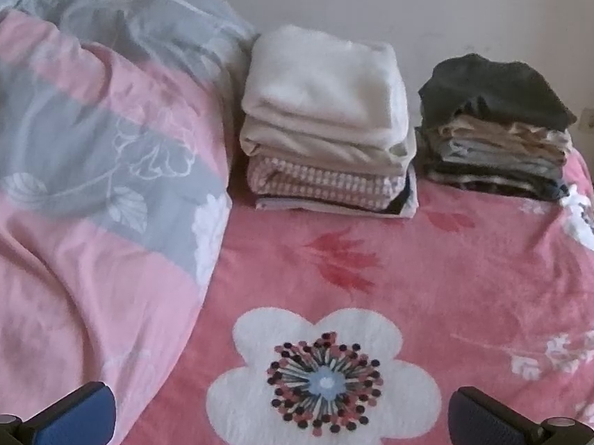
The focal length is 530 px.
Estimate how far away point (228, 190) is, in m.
0.822
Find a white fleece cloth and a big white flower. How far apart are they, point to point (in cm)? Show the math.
White fleece cloth: pixel (315, 84), depth ≈ 70.7 cm
Big white flower: pixel (319, 394), depth ≈ 58.4 cm
Offset across the image ≈ 40.5 cm
Depth offset = 70.7 - 58.4 = 12.3 cm
Straight-line distance = √(offset across the image² + depth offset²) = √(40.5² + 12.3²) = 42.3 cm
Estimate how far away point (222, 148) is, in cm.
73.4
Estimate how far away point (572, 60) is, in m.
1.435
